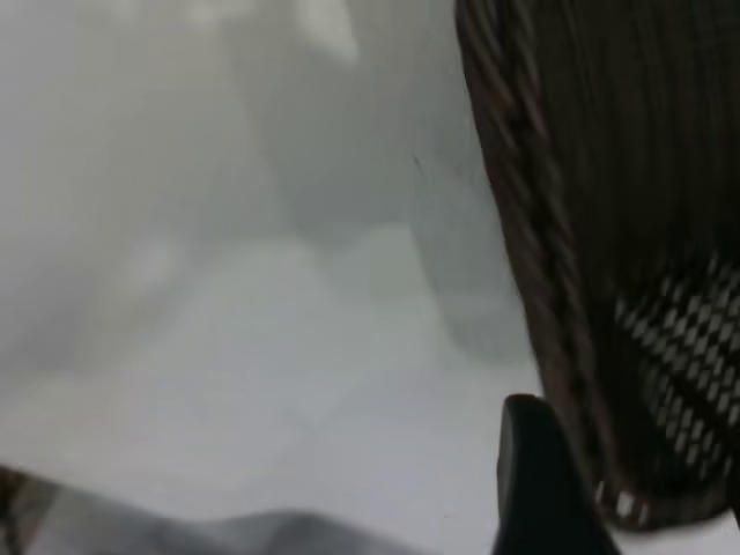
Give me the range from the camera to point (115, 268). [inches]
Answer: 10.5in
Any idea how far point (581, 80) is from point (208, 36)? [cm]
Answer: 13.6cm
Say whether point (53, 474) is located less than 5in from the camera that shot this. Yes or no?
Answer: no
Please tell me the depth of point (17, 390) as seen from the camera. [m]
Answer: 0.273m
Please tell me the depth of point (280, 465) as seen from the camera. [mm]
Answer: 314mm
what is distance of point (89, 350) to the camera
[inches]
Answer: 10.8in
